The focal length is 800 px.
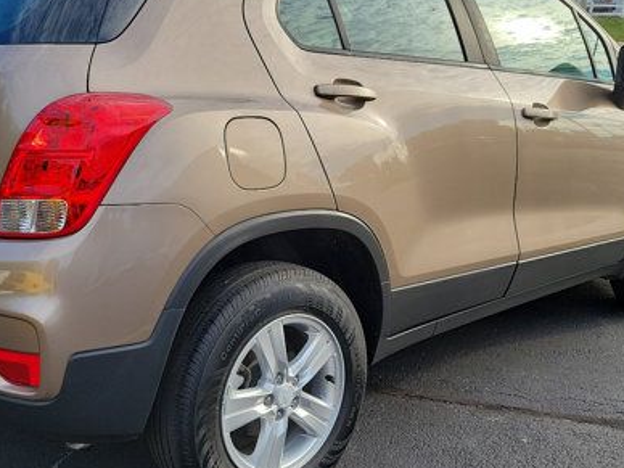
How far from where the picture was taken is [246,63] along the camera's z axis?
2.36 meters

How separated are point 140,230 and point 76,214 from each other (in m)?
0.17

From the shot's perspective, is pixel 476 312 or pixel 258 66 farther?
pixel 476 312

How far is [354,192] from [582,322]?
232 centimetres

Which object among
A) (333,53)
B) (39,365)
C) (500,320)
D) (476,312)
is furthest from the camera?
(500,320)

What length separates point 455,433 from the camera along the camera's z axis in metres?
3.13

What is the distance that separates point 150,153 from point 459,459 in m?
1.64

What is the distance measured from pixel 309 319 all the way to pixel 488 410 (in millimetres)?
1171

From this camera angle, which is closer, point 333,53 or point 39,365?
point 39,365

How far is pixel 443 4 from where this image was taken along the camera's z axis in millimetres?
3107

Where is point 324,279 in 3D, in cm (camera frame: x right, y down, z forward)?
(4, 14, 256)

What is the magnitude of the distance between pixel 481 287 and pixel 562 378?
78cm

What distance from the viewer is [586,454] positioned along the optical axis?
3.00 meters

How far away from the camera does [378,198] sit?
2.64 meters

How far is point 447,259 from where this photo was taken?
9.72 feet

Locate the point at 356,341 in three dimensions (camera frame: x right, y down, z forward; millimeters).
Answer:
(145, 354, 2658)

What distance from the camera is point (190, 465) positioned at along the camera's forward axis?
2290 mm

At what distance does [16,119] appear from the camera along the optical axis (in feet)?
6.82

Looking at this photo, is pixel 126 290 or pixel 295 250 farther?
pixel 295 250

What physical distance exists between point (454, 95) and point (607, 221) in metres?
1.31

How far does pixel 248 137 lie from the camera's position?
226 cm

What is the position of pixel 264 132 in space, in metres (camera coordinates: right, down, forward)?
(-0.14, -0.29, 2.30)

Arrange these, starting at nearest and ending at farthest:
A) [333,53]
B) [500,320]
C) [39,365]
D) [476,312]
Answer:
[39,365]
[333,53]
[476,312]
[500,320]
